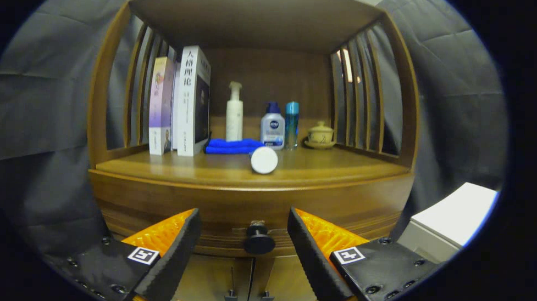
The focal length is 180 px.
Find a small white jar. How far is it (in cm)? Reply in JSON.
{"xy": [264, 160], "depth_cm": 23.7}
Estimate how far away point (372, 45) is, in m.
0.290
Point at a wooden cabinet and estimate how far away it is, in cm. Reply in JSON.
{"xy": [249, 199], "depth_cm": 20.5}
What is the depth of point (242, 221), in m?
0.205
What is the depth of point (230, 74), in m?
0.533
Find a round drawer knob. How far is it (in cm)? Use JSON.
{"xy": [258, 242], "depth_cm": 16.5}
